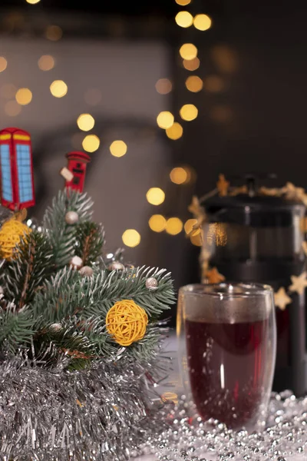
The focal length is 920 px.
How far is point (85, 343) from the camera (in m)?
0.711
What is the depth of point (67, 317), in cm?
73.9
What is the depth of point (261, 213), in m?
0.997
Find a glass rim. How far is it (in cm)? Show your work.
Position in the image: (227, 290)
Edges: (179, 290), (272, 290)
Size in the image = 272 − 179 = 93 px
True size ≈ 8.9 cm
Depth = focal length × true size ÷ size in the image = 920 × 8.9 ÷ 93 = 88.0 cm
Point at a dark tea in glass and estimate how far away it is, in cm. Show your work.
Position in the image: (227, 351)
Edges: (221, 285), (236, 428)
Size in the image = √((236 − 221)² + (428 − 285)²) = 144 px
True size ≈ 13.3 cm
Depth = focal length × true size ÷ size in the image = 920 × 13.3 ÷ 144 = 85.0 cm
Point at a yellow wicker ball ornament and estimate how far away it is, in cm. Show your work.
Position in the image: (127, 322)
Edges: (123, 300), (129, 345)
Size in the image = √((129 − 123)² + (345 − 300)²) = 45 px
True size ≈ 3.6 cm
Depth = focal length × true size ÷ size in the image = 920 × 3.6 ÷ 45 = 73.6 cm
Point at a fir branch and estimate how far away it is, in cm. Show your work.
Position in the image: (61, 226)
Edges: (57, 266), (73, 190)
Size in the image = √((73 − 57)² + (266 − 190)²) = 78 px
True size ≈ 7.1 cm
Depth = focal length × true size ÷ size in the image = 920 × 7.1 ÷ 78 = 83.7 cm
